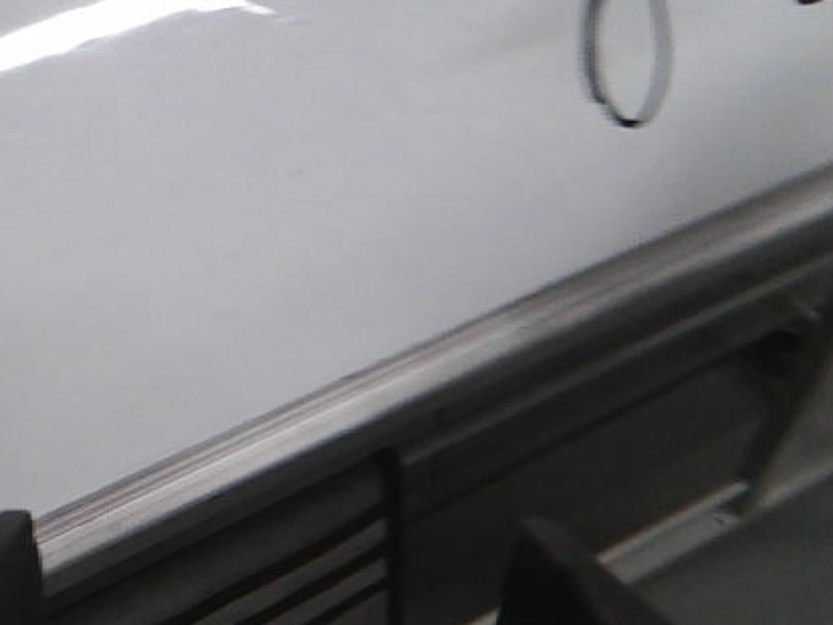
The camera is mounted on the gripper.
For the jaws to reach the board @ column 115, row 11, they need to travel 4.5 cm to the left, 4.9 cm up and 20.7 cm forward.
